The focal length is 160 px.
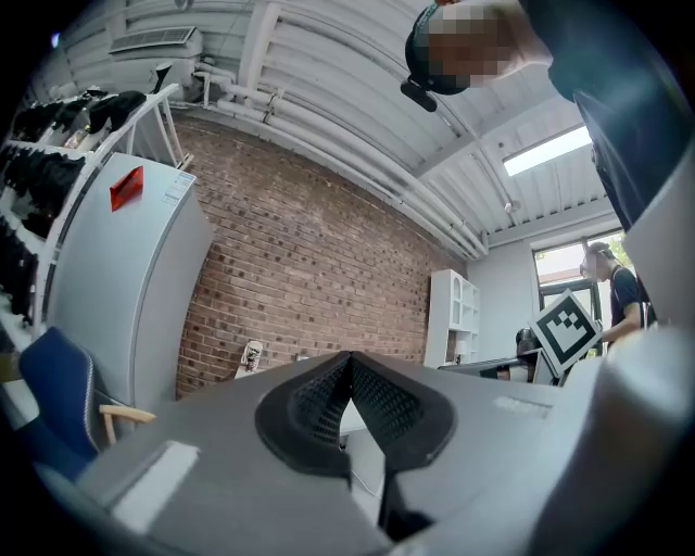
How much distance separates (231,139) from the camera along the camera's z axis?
38.56 inches

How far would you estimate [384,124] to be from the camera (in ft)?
3.89

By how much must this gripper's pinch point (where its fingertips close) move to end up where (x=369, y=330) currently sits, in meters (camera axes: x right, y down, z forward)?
(0.176, 0.420, 1.248)

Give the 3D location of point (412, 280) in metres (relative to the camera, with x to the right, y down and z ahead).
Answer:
(0.698, 0.060, 1.731)

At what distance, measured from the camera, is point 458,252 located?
2.47 meters

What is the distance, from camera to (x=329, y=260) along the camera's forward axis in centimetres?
127.6

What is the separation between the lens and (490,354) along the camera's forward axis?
183.2 centimetres

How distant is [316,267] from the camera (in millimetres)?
1213

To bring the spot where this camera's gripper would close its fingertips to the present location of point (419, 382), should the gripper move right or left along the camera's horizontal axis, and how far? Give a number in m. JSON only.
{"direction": "right", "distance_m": 0.025}

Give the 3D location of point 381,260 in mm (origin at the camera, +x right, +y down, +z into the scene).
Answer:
(321, -146, 1552)

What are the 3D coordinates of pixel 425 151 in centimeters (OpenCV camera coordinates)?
(78.6, -126.8, 136.0)

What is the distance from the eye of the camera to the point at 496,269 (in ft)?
6.93

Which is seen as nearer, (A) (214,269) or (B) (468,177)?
(A) (214,269)

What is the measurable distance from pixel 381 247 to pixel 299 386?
1.59 metres

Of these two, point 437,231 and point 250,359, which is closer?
point 250,359

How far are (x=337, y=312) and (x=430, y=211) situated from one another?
4.921 feet

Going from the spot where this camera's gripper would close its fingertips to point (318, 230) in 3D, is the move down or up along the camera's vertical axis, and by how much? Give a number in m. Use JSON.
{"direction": "up", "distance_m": 0.406}

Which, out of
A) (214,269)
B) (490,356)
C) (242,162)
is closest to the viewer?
(214,269)

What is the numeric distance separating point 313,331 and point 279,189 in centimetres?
111.3

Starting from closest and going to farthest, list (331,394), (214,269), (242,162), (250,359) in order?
(331,394), (250,359), (214,269), (242,162)

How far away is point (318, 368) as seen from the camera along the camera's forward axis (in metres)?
0.08

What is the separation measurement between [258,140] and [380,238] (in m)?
1.46

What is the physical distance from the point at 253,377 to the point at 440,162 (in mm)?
1883

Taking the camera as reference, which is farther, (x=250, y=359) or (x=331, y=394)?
(x=250, y=359)

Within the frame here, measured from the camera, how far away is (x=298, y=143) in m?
1.12

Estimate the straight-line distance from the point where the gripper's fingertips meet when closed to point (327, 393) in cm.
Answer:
3.8

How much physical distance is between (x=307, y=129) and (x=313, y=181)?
0.45 meters
